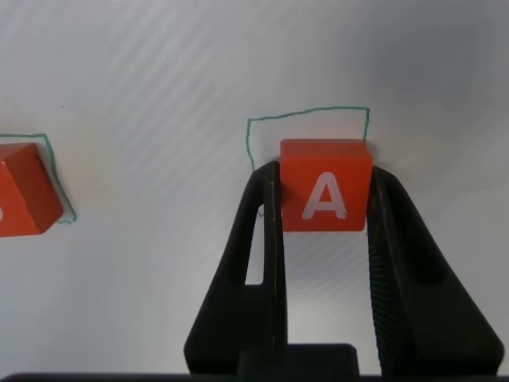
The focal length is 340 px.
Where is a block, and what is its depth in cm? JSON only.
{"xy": [9, 202], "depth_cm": 11.3}
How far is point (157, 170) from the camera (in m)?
0.13
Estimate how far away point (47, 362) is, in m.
0.17
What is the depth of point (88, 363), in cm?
17.3
